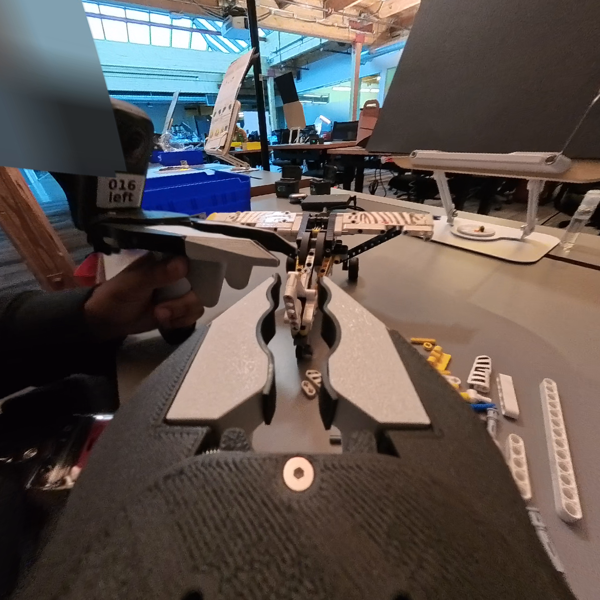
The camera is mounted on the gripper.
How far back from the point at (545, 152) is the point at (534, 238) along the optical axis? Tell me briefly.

The gap is 14.8 cm.

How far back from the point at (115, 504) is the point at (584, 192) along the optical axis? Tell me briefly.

The gap is 150.0 cm.

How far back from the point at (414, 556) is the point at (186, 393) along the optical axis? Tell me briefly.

The gap is 2.9 cm.

